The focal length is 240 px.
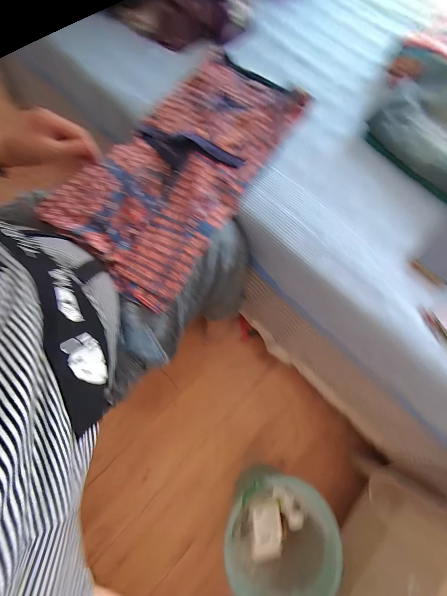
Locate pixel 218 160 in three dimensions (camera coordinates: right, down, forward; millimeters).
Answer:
(-10, -289, 503)

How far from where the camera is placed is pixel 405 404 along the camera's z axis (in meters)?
0.48

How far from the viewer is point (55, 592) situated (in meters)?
0.19

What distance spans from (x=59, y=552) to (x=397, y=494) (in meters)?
0.66

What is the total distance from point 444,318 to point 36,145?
0.70 m

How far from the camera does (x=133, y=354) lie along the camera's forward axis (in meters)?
0.42

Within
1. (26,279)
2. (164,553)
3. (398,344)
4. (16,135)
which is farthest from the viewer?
(164,553)

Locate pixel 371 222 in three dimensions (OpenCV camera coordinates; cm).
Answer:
(32.9, -16.9, 53.4)

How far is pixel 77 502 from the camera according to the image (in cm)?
22.4

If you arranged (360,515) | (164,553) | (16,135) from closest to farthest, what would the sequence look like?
(16,135), (360,515), (164,553)

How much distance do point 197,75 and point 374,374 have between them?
76.9 centimetres

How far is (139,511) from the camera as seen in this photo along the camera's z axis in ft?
2.29

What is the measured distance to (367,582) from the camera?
0.47 metres

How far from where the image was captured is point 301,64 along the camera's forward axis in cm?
71.8

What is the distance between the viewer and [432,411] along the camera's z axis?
0.45 metres

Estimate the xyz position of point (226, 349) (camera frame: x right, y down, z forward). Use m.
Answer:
(0.009, 0.175, 0.824)

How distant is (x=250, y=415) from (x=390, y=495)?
0.39m

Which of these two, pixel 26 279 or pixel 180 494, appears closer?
pixel 26 279

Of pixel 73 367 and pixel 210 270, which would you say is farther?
pixel 210 270

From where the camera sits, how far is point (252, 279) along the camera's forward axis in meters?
0.59

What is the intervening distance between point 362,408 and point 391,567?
0.28 metres

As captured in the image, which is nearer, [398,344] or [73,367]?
[73,367]

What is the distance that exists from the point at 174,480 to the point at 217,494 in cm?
13.8
